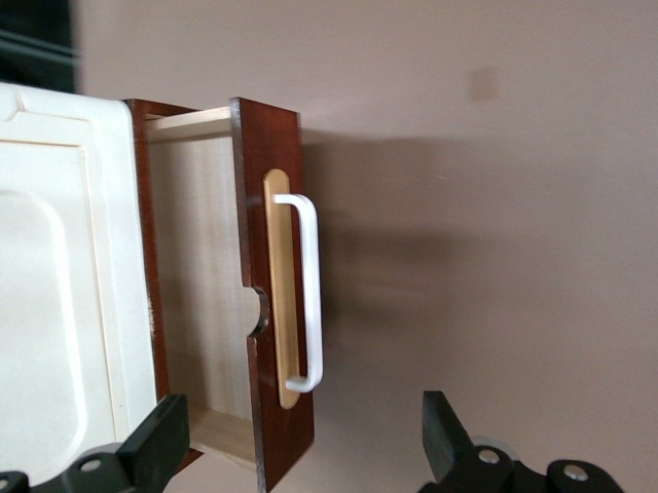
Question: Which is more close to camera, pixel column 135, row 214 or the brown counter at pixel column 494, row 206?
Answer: pixel column 135, row 214

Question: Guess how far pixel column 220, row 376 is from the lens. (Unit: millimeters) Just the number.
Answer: 451

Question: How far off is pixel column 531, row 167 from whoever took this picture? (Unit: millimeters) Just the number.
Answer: 366

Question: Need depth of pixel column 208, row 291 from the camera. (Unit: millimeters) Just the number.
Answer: 436

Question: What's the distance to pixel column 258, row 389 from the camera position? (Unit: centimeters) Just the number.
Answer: 33

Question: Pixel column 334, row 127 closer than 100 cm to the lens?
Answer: Yes.

